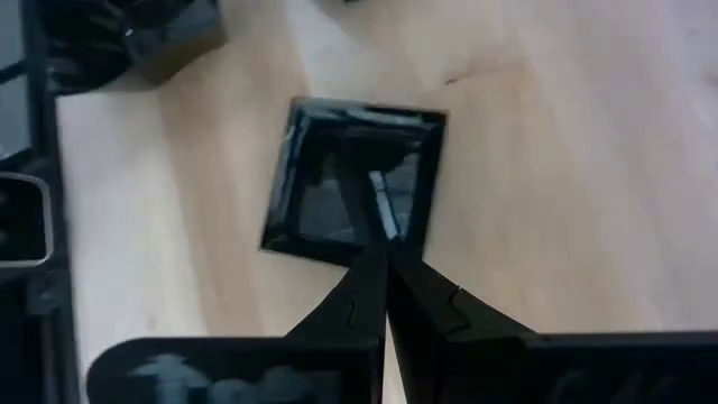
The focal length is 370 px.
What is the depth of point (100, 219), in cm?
18.2
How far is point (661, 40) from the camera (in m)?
0.13
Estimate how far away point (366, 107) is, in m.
0.16
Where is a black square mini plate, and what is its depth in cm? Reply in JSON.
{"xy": [357, 167], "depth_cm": 15.3}
